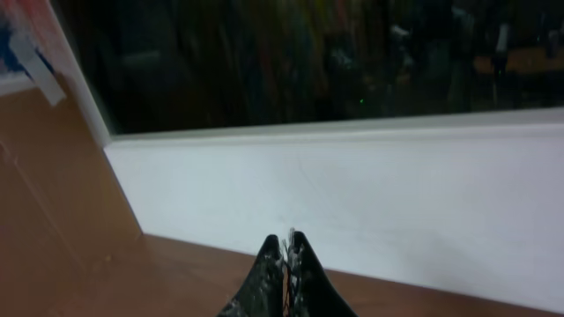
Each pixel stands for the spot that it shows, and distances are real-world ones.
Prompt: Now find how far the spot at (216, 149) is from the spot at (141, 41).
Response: Estimated: 46.3 cm.

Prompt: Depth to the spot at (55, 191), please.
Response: Its depth is about 84.0 cm.

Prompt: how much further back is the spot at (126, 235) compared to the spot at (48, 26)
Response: 19.3 cm.

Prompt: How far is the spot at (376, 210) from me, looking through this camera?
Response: Maybe 57.9 cm.

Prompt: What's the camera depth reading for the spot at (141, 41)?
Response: Maybe 88.0 cm.

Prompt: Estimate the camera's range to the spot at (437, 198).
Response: About 51.6 cm.

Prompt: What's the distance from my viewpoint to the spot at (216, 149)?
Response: It's about 71.5 cm away.

